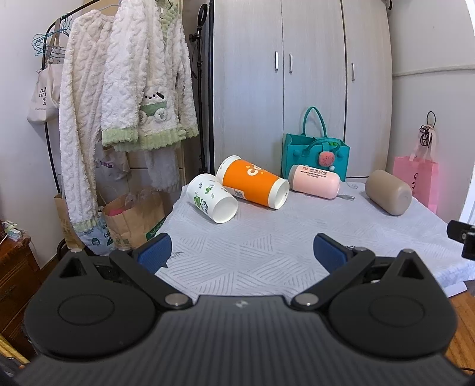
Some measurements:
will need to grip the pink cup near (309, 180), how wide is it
The breadth of the pink cup near (309, 180) is about 2.3in.
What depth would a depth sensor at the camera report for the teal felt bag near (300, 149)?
The distance between the lens and the teal felt bag near (300, 149) is 35.7in.
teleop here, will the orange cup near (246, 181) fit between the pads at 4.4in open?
yes
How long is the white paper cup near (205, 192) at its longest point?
The estimated length of the white paper cup near (205, 192) is 4.0in.
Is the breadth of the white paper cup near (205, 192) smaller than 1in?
no
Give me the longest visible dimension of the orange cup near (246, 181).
In the real world, the longest dimension of the orange cup near (246, 181) is about 6.1in.
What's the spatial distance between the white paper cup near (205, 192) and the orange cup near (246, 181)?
Taking depth into account, the white paper cup near (205, 192) and the orange cup near (246, 181) are 3.7in apart.
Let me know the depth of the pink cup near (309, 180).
Relative to the camera, the pink cup near (309, 180) sits at a depth of 18.9in.
